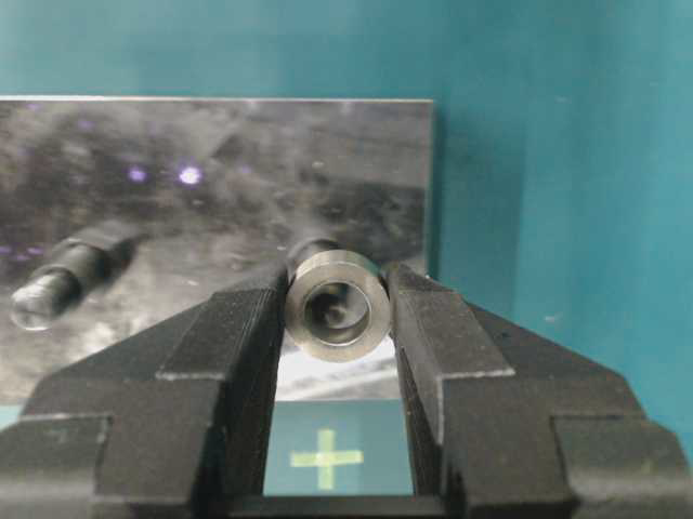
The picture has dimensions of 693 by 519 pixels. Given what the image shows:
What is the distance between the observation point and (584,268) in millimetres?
258

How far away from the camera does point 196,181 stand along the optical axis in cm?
21.8

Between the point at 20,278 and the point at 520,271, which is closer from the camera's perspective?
the point at 20,278

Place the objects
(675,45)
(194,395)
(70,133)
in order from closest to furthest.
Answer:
(194,395) → (70,133) → (675,45)

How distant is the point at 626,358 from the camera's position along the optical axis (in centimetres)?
27.0

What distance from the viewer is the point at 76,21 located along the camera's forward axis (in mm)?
222

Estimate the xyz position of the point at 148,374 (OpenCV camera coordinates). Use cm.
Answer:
(-2.5, 1.4, 9.2)

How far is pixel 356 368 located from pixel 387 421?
0.142 ft

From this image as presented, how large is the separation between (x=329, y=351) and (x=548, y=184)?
12.3 centimetres

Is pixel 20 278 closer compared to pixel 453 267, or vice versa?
pixel 20 278

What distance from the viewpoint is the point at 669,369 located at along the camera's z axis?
0.273 metres

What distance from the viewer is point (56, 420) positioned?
8.1cm

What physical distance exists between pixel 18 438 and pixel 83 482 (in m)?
0.012

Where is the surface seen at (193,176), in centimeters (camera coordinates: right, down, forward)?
(-4.6, -2.9, 21.8)

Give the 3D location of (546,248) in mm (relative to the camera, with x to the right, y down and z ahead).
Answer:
(74, -8, 255)

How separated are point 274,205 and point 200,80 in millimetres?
49

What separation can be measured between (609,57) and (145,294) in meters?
0.173

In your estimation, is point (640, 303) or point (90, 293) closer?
point (90, 293)

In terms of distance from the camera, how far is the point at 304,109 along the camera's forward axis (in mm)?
215

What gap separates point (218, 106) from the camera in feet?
0.699

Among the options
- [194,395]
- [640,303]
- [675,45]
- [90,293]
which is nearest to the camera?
[194,395]

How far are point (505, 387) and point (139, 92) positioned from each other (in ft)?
0.592

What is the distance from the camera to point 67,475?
0.073m
